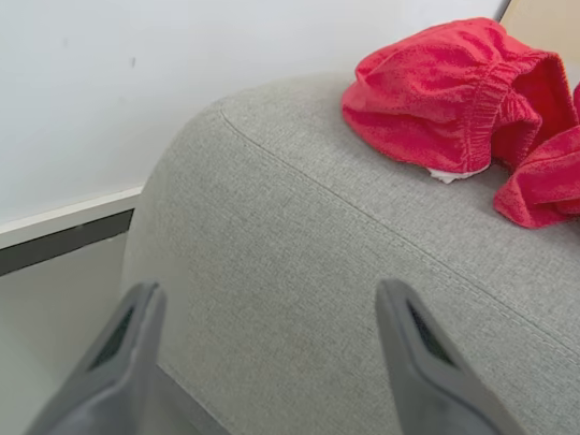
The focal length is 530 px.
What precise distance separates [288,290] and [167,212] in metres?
0.122

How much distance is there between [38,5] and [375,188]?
363mm

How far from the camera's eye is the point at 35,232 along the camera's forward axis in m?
0.607

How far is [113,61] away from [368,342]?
0.439 m

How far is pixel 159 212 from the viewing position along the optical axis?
408 mm

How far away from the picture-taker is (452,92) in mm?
327

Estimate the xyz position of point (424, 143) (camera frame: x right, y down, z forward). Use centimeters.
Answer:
(8.8, -4.8, 35.1)

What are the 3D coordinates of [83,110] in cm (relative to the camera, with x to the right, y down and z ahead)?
(-23.4, -12.2, 58.7)

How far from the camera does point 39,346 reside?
539 mm

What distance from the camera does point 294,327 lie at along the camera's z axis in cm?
34.5

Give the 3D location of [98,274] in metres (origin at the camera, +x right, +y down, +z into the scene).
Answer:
(-0.248, 0.074, 0.660)

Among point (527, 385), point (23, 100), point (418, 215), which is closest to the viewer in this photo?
point (527, 385)

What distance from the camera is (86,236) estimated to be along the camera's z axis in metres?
0.684

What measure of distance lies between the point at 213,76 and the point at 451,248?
0.505 metres

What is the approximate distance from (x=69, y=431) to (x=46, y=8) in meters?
0.516

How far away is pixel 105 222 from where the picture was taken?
700 mm

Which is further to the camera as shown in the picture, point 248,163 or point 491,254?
point 248,163

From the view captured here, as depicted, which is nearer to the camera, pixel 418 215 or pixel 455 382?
pixel 455 382

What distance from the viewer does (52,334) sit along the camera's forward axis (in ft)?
1.827

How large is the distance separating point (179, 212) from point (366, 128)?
0.149 metres

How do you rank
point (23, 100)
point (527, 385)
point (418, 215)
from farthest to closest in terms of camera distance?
point (23, 100)
point (418, 215)
point (527, 385)

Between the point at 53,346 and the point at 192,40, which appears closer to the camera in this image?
the point at 53,346

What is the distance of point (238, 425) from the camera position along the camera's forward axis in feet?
1.306
